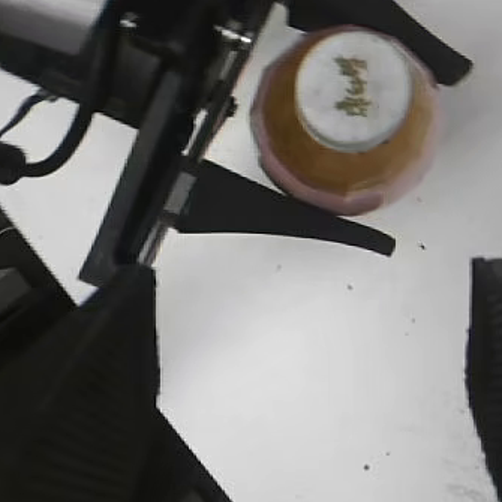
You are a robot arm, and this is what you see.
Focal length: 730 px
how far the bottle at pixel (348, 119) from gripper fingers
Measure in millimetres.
67
